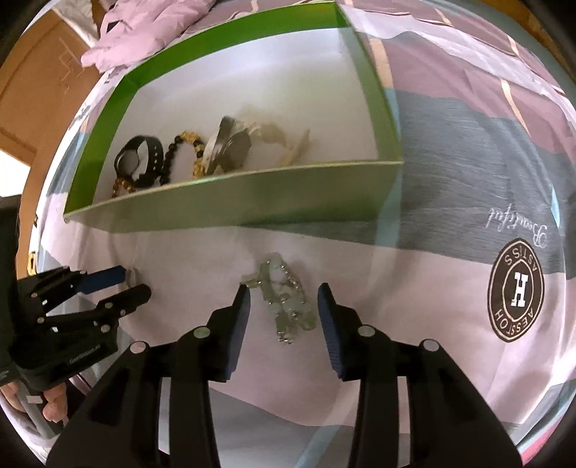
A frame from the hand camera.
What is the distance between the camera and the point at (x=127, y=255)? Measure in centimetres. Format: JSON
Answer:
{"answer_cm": 18.6}
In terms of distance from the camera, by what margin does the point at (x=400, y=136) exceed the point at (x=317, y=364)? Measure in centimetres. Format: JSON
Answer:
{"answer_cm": 2.2}
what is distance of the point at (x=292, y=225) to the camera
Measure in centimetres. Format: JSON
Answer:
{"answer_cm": 15.1}
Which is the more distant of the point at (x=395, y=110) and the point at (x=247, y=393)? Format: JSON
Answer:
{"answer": "point at (x=395, y=110)"}
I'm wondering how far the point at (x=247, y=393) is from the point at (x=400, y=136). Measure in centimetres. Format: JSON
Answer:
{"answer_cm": 23.0}
